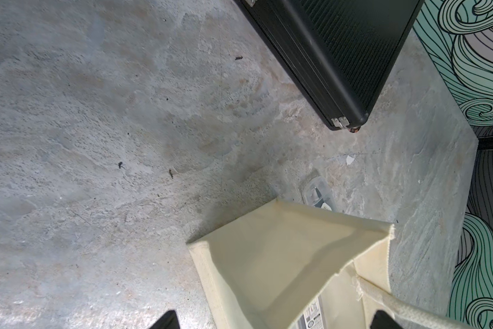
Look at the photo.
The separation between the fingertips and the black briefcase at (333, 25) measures 28.4 cm.
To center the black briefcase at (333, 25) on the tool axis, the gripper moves 6.6 cm to the right and 12.3 cm up.
